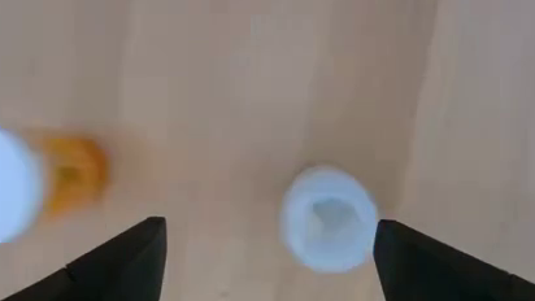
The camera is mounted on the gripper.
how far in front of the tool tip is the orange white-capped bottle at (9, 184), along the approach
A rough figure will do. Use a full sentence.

The remaining forward travel before the fingers are even with the orange white-capped bottle at (9, 184) is 4 centimeters.

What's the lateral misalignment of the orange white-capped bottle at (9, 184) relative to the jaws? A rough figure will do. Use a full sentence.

In the left-right direction, the orange white-capped bottle at (9, 184) is displaced from the claw by 9 centimeters left.

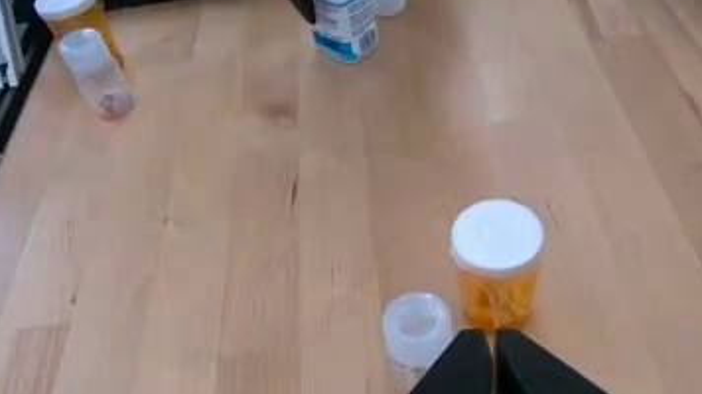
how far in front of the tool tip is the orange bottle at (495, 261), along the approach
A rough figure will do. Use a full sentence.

The remaining forward travel before the fingers are even with the orange bottle at (495, 261) is 19 centimeters.

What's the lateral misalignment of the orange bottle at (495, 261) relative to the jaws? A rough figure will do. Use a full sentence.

In the left-right direction, the orange bottle at (495, 261) is displaced from the claw by 2 centimeters right.

